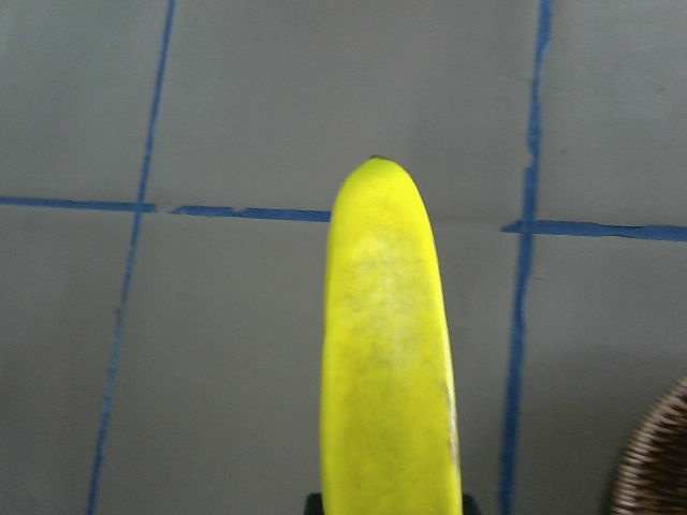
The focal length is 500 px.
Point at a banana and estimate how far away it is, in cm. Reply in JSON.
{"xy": [388, 413], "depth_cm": 12.3}
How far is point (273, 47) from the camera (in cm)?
49.4
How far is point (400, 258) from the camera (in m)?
0.142
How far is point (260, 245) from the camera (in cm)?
46.6
